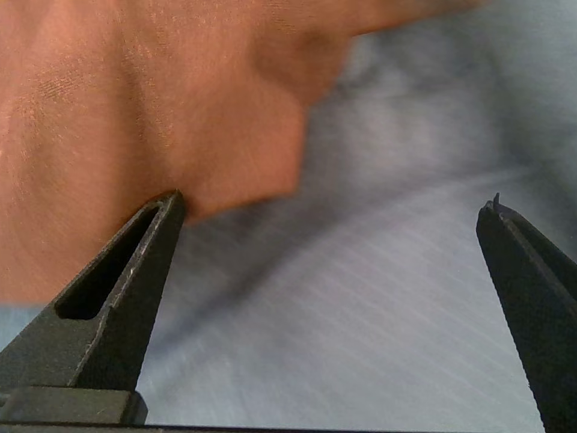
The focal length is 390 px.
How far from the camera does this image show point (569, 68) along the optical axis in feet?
0.542

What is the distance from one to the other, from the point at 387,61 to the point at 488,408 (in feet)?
0.460

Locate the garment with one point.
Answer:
[124,121]

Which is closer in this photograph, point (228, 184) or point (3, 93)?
point (228, 184)

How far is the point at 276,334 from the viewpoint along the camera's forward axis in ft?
0.499

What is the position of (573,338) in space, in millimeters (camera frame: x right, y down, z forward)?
(58, 25, 77)

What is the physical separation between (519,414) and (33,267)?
0.597 ft

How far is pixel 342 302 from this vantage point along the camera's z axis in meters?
0.152

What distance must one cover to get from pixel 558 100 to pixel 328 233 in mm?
115

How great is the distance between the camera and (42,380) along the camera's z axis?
6.5cm

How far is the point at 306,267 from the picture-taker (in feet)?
0.513

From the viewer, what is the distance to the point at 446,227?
149mm

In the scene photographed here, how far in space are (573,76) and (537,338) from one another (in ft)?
0.438

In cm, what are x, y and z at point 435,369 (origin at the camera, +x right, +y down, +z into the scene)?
(5.7, 5.9, 14.8)

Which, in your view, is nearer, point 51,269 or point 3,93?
point 51,269

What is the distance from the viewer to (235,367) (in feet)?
0.494

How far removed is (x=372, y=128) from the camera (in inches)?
5.94
